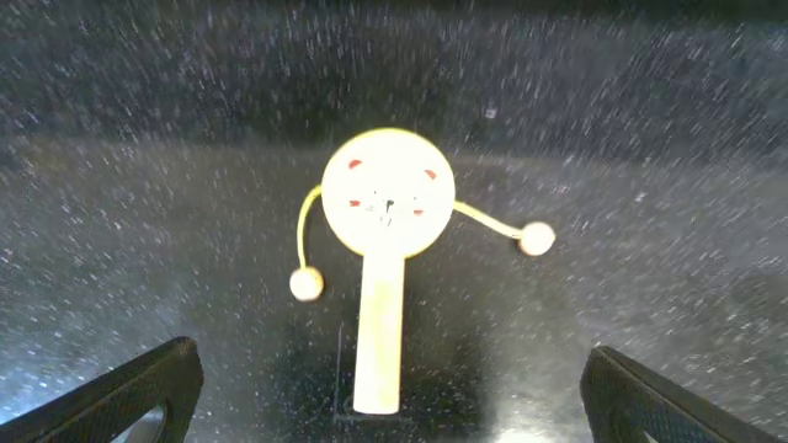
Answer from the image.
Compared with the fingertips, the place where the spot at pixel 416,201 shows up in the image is higher.
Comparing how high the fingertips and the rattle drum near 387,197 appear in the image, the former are lower.
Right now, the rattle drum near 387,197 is 67mm from the gripper tips.
